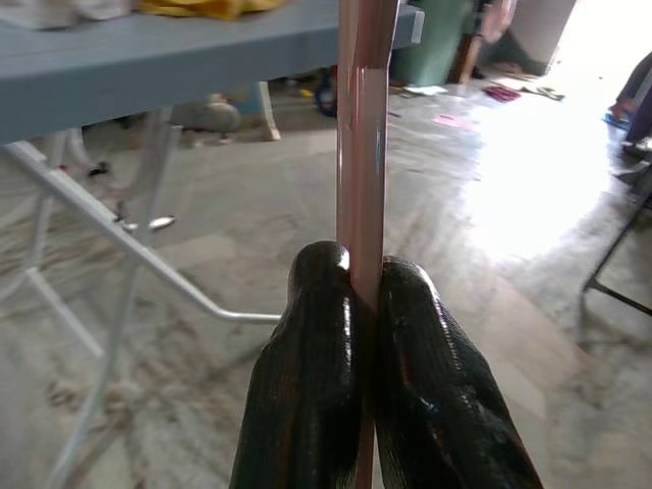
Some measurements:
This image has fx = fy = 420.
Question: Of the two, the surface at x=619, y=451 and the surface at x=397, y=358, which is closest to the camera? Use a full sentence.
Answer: Of the two, the surface at x=619, y=451 and the surface at x=397, y=358, the one nearest the camera is the surface at x=397, y=358.

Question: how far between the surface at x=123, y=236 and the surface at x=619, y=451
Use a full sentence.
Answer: Going straight from the surface at x=123, y=236 to the surface at x=619, y=451 covers 1.039 m.

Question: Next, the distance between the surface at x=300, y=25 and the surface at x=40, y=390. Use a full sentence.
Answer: The Euclidean distance from the surface at x=300, y=25 to the surface at x=40, y=390 measures 0.865 m.

